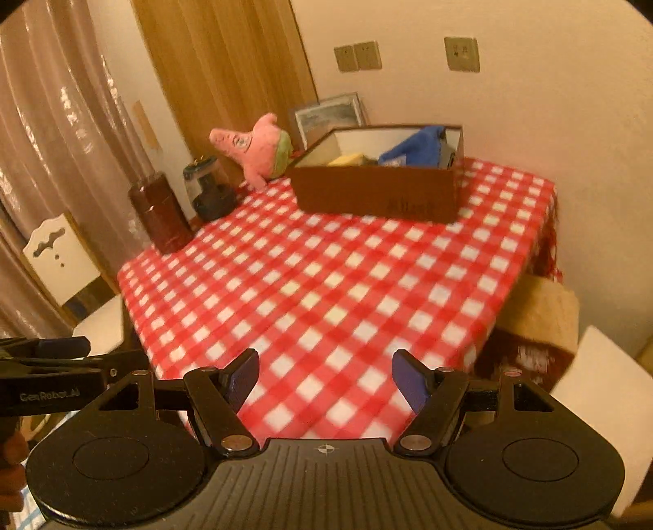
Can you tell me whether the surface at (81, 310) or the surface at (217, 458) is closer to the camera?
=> That's the surface at (217, 458).
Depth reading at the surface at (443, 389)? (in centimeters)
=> 7.9 centimetres, roughly.
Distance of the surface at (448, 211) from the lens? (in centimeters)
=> Its depth is about 50.3 centimetres.
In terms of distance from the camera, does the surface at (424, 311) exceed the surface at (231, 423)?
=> yes
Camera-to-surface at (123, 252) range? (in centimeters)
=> It's about 141.6 centimetres away.
